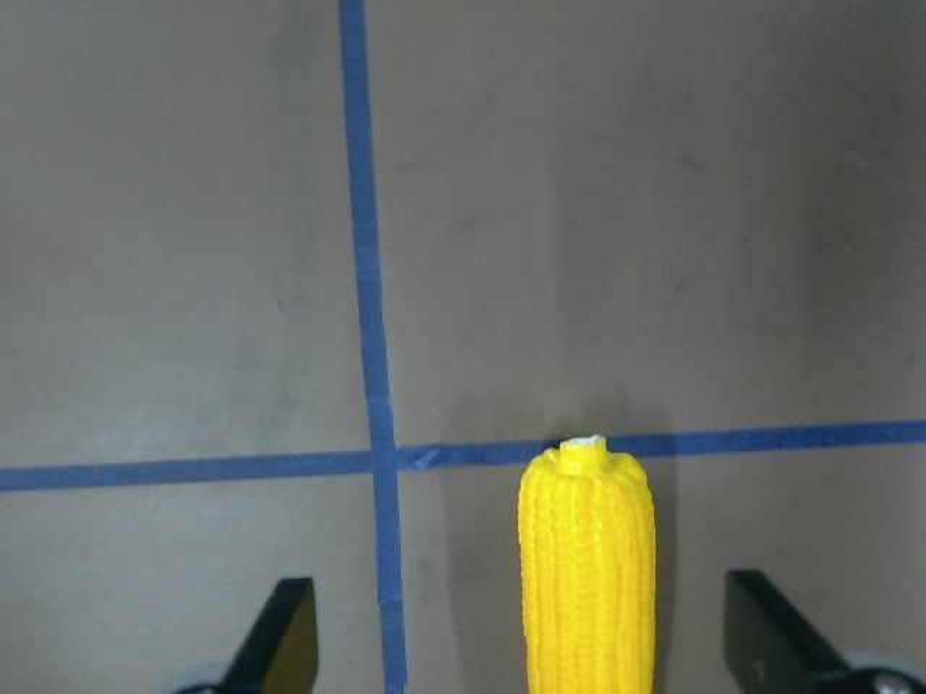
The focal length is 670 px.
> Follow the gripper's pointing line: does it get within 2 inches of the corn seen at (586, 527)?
Yes
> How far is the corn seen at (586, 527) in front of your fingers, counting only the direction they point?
0.08 metres
